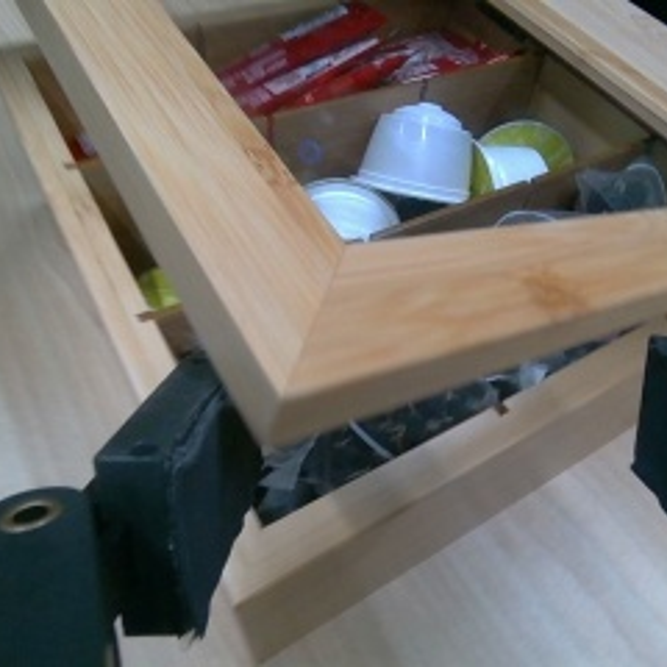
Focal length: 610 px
the cup at pixel (415,165) width (cm): 4.0
lens-to-cup at pixel (415,165) distance (cm): 22.8
